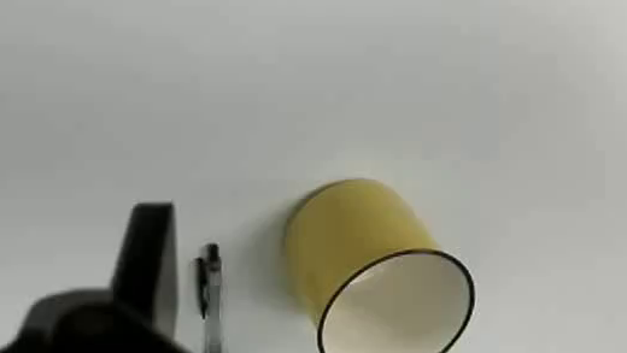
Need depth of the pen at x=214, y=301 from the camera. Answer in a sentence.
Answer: The depth is 564 millimeters.
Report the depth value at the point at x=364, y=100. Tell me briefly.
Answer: 526 millimeters or so.
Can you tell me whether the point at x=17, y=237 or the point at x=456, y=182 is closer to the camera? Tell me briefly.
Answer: Going with the point at x=17, y=237.
